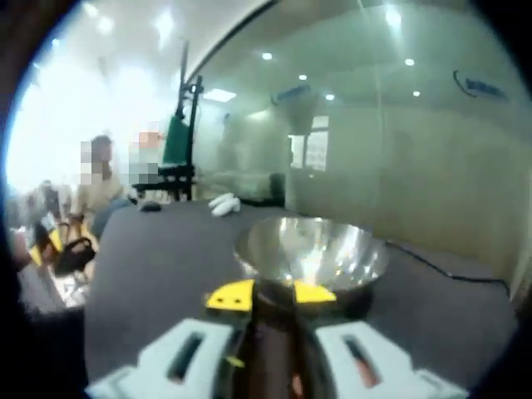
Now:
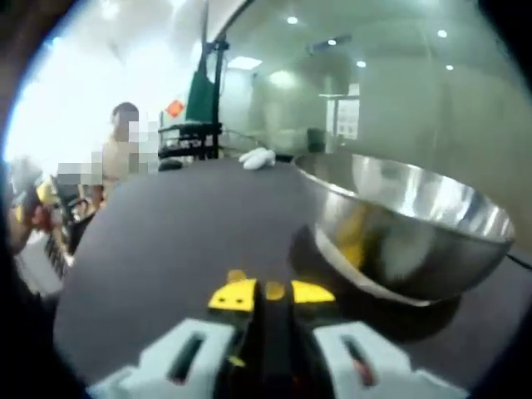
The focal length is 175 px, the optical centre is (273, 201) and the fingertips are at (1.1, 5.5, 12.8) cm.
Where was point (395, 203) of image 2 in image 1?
[309, 255]
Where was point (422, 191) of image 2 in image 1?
[330, 245]
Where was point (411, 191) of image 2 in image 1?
[322, 246]
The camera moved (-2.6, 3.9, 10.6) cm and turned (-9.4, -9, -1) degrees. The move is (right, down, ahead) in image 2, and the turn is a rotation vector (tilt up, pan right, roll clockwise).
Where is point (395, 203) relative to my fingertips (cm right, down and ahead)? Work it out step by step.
In image 1: (309, 255)
Lens distortion: too large to triangulate
Estimated depth ≈ 16.1 cm
Right of the camera ≈ 13.6 cm
Down from the camera ≈ 0.2 cm
Offset = (right, down, depth) − fingertips = (13.6, 0.2, 16.1) − (1.1, 5.5, 12.8) = (12.5, -5.3, 3.3) cm
Between the fingers? no
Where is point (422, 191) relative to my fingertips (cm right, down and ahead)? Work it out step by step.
In image 1: (330, 245)
Lens distortion: too large to triangulate
Estimated depth ≈ 14.6 cm
Right of the camera ≈ 17.1 cm
Down from the camera ≈ -1.2 cm
Offset = (right, down, depth) − fingertips = (17.1, -1.2, 14.6) − (1.1, 5.5, 12.8) = (16.0, -6.7, 1.8) cm
Between the fingers? no
